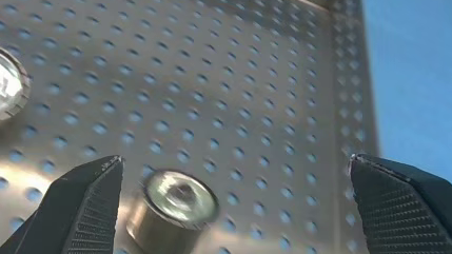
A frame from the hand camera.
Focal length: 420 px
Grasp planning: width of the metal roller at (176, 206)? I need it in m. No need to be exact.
0.03 metres
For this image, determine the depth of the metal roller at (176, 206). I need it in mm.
187 millimetres
